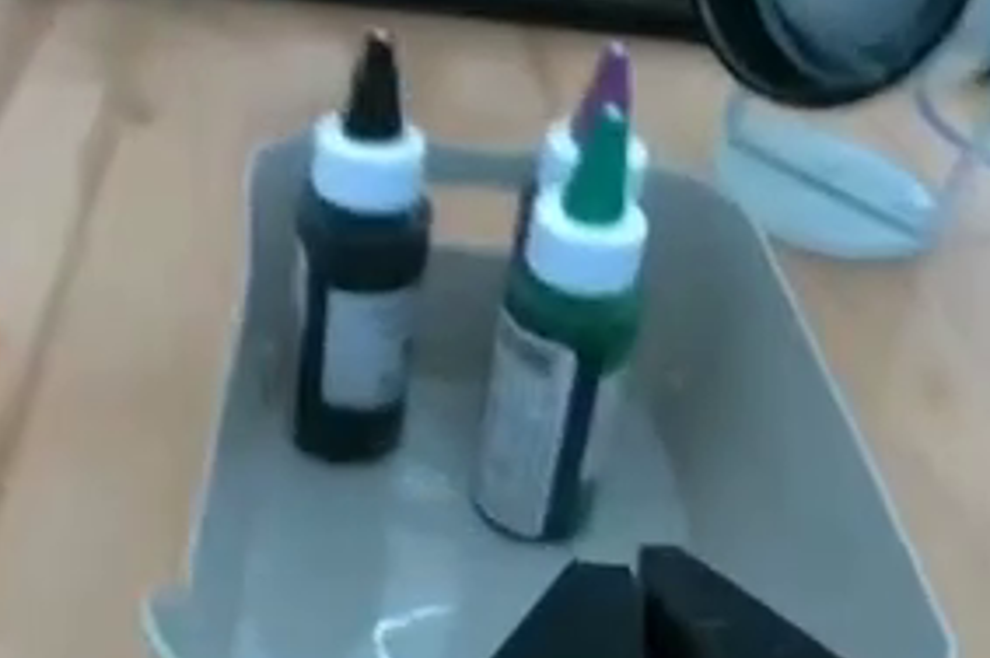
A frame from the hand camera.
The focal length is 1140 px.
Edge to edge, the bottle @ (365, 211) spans thirty-two millimetres.
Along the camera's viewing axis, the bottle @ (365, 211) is two hundred seventy-seven millimetres out.
